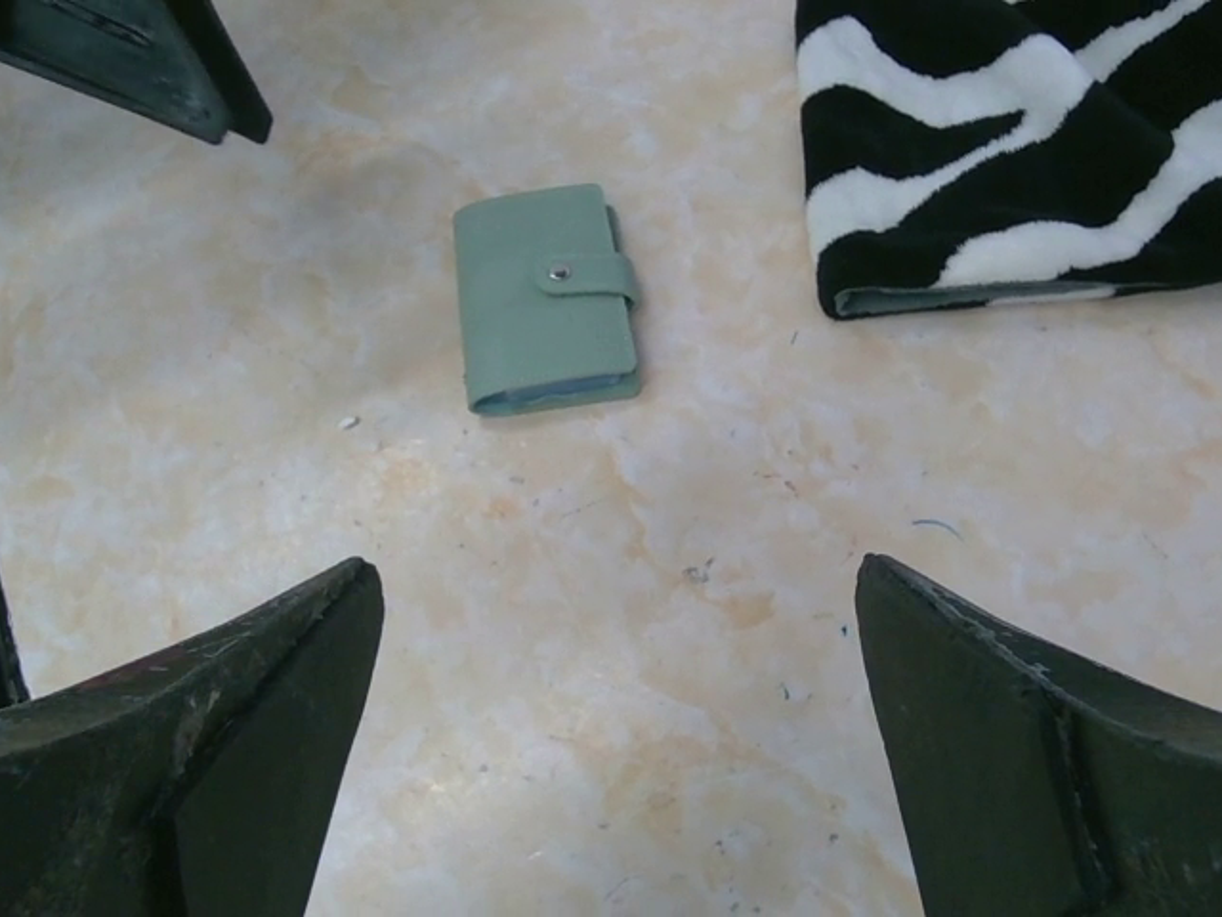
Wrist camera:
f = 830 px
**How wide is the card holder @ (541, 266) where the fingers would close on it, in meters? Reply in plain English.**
The width across the card holder @ (541, 266) works out to 0.079 m.

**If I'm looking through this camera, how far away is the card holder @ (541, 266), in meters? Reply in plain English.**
The range from the camera to the card holder @ (541, 266) is 0.374 m.

